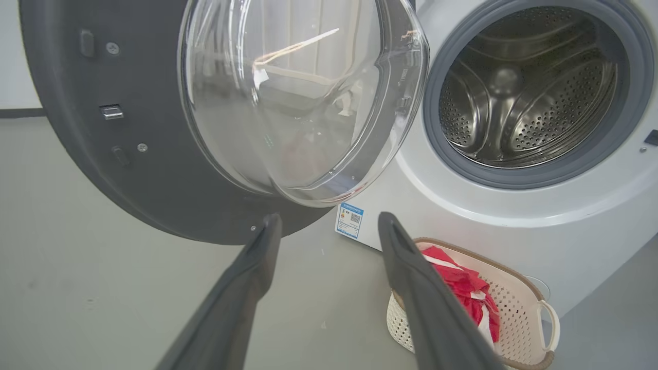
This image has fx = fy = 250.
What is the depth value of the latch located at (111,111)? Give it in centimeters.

Roughly 18.5 cm.

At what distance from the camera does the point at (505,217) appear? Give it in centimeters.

Somewhere near 53.7 cm.

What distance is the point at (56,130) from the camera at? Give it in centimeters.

Somewhere near 17.0 cm.

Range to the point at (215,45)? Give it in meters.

About 0.202 m from the camera.

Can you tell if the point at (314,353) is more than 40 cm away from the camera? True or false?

True.

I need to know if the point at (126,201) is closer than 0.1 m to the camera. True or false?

False.

